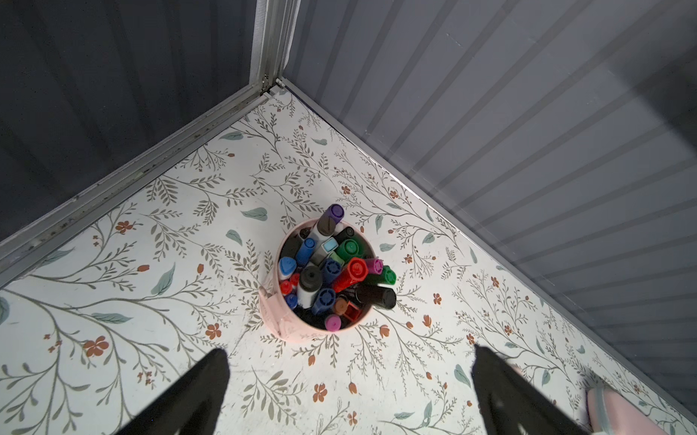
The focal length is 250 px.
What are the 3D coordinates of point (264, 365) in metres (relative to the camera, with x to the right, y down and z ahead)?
(-0.088, 0.146, 0.266)

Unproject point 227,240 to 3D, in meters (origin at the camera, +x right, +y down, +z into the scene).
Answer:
(-0.144, 0.026, 0.301)

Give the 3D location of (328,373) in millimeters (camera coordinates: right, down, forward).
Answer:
(-23, 166, 287)

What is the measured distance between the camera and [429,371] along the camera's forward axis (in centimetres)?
33.8

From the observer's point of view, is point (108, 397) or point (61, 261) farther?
point (61, 261)

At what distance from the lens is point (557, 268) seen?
49.3cm

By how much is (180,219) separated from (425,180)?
41.1cm

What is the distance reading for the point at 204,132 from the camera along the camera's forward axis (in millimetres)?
407

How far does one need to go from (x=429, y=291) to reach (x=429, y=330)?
2.15 inches

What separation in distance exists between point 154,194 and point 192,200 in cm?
3.8

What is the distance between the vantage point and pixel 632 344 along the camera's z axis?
525 mm

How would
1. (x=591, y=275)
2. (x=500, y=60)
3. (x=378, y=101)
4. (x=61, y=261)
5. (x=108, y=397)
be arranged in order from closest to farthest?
(x=108, y=397)
(x=61, y=261)
(x=500, y=60)
(x=378, y=101)
(x=591, y=275)

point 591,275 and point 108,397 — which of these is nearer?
point 108,397

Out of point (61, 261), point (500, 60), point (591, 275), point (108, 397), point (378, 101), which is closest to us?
point (108, 397)

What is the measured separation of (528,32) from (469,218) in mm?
302

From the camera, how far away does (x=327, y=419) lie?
269 mm

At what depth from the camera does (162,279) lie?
0.26m

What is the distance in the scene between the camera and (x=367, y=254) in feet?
0.77

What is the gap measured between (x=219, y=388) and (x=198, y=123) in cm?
42.4

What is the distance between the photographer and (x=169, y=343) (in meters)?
0.24

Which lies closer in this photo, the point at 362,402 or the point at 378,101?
the point at 362,402

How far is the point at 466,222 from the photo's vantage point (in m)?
0.52

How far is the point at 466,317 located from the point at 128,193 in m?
0.48
